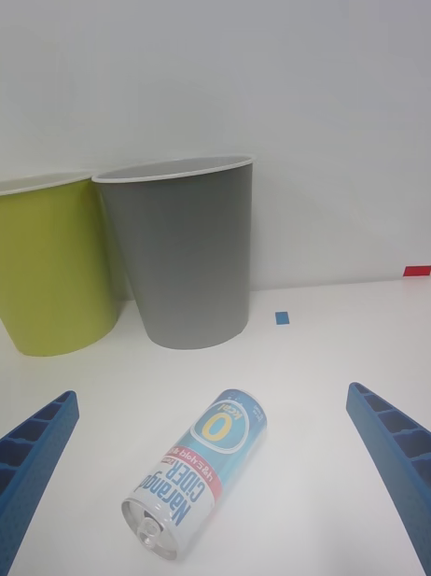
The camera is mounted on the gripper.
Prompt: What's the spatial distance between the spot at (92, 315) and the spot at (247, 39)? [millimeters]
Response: approximately 430 mm

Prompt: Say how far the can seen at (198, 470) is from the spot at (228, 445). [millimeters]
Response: approximately 34 mm

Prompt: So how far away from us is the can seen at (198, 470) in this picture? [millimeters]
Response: approximately 264 mm

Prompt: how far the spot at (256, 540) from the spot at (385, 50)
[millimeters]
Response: approximately 586 mm

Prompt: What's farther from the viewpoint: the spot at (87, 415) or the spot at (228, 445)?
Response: the spot at (87, 415)

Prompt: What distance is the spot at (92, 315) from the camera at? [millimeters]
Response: approximately 515 mm

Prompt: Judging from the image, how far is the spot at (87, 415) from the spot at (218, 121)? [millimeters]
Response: approximately 432 mm

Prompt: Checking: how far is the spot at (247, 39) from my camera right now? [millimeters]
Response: approximately 491 mm

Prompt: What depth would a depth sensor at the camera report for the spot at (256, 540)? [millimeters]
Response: approximately 258 mm

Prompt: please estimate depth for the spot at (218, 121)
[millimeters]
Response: approximately 537 mm

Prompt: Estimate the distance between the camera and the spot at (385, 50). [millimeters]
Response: approximately 492 mm

